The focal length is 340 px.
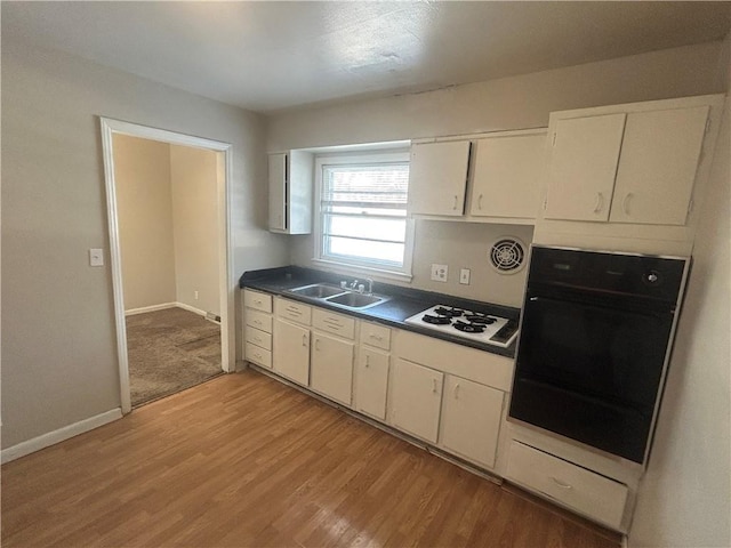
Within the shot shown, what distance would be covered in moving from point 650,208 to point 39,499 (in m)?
3.47

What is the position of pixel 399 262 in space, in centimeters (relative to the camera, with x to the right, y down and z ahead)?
(30, -11, 302)

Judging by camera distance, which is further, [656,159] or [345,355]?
[345,355]

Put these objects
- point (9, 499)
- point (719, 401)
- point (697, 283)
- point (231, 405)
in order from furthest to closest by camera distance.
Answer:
point (231, 405)
point (9, 499)
point (697, 283)
point (719, 401)

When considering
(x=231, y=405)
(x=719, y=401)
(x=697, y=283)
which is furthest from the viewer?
(x=231, y=405)

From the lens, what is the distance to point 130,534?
65.5 inches

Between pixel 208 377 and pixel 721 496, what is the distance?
3423mm

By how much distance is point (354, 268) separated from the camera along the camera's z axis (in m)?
3.24

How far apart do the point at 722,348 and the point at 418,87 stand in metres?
2.18

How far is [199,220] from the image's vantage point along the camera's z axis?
4.76 meters

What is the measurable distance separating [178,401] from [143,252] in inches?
117

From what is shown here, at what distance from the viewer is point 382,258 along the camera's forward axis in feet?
10.3

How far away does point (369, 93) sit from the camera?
2553 mm

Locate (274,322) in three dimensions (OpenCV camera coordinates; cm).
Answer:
(-84, 45, 312)

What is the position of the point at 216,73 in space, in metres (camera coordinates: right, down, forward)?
(-1.01, -1.36, 2.29)

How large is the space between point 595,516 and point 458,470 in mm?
739

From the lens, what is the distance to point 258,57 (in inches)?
79.4

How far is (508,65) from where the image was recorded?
1.99 m

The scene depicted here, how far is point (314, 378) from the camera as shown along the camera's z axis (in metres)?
2.88

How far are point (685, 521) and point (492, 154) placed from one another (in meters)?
1.92

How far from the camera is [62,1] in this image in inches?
60.5

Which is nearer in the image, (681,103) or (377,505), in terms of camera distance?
(681,103)

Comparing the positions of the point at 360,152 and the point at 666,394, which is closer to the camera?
the point at 666,394
